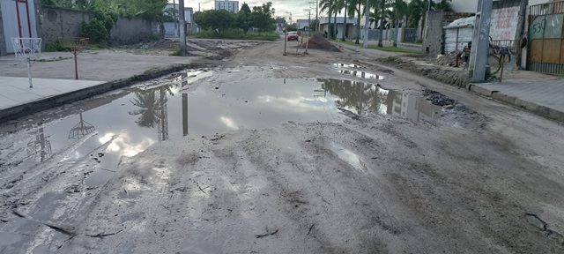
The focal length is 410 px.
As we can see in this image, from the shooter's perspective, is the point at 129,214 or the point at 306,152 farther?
the point at 306,152

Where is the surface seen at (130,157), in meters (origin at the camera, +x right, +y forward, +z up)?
(-2.12, 5.72, -0.43)

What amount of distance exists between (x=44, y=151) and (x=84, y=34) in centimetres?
2966

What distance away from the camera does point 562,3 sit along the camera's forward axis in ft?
53.4

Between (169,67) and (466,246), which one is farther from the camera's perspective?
(169,67)

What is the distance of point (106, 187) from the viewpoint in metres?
4.64

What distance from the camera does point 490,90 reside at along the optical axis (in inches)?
502

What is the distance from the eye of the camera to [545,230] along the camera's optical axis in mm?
3914

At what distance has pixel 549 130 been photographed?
8.28m

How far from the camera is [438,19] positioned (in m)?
27.5

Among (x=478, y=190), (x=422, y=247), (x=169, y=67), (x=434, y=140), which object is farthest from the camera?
(x=169, y=67)

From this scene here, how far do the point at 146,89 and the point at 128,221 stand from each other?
8973mm

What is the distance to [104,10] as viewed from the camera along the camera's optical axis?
36812 millimetres

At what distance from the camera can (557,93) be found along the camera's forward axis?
11.7 metres

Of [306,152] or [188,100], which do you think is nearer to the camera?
[306,152]

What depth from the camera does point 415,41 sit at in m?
65.2

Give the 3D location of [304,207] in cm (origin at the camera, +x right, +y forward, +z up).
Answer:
(23, 423, -84)

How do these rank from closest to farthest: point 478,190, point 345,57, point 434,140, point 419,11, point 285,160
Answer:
point 478,190 < point 285,160 < point 434,140 < point 345,57 < point 419,11

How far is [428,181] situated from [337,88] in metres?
8.33

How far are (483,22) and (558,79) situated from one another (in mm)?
3762

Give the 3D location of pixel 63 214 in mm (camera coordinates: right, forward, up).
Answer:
(-2137, 3986, -856)

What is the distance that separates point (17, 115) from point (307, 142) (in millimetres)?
5660

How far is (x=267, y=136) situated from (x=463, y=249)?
13.1ft
